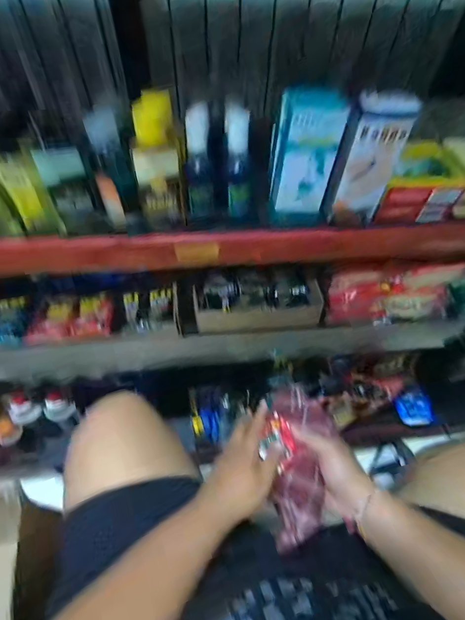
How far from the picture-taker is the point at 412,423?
34.30 inches

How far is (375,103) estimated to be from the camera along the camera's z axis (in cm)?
29.1

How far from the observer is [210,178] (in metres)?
0.342

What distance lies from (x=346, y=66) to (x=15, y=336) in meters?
0.613

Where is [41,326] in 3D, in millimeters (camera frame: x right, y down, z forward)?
(-329, 28, 566)

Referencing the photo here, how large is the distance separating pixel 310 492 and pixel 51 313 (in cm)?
50.2

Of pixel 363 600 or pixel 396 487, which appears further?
pixel 396 487

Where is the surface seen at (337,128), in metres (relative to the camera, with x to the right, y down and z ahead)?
(0.094, -0.163, 0.295)

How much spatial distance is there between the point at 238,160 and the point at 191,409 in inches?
25.89

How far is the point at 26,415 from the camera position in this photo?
0.724 metres

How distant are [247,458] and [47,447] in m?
0.635

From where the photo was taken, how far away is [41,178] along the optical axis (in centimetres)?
31.1

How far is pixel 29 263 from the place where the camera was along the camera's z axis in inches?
15.71

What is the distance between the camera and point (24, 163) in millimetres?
307

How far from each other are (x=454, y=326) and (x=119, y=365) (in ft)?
2.048

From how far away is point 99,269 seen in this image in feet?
1.485

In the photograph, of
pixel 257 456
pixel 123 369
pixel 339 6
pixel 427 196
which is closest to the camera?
pixel 339 6

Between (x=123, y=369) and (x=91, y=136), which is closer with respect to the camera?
(x=91, y=136)

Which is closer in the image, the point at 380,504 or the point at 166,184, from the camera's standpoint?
the point at 166,184

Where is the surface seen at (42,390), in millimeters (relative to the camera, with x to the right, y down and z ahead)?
(-403, 170, 697)

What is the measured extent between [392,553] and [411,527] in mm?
36

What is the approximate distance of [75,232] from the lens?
360mm

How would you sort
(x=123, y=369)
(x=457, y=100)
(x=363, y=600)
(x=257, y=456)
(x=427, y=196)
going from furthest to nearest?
(x=457, y=100) > (x=123, y=369) > (x=257, y=456) > (x=427, y=196) > (x=363, y=600)
